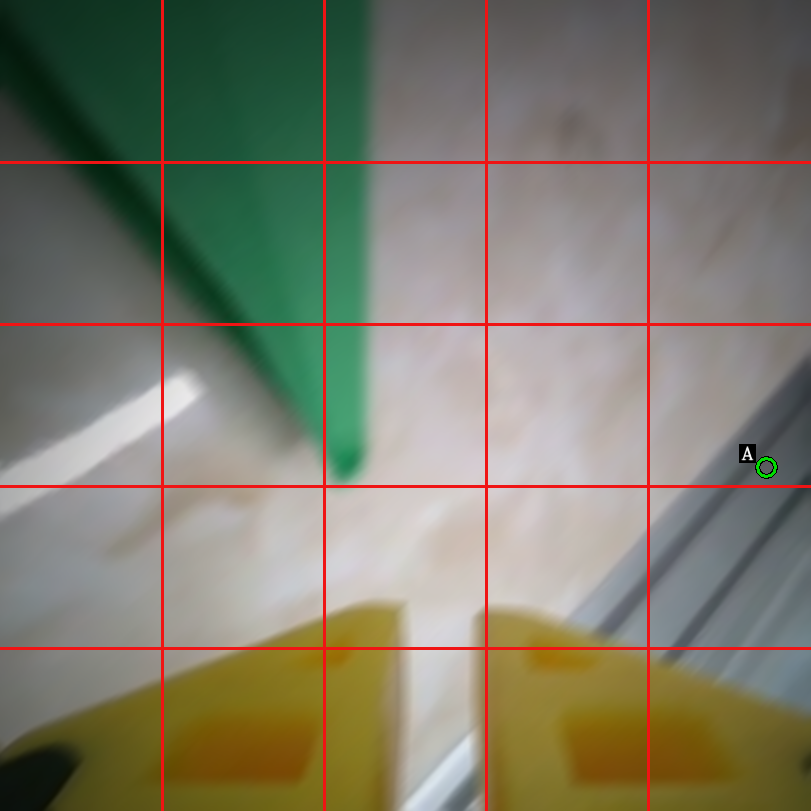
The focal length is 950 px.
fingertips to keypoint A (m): 0.220
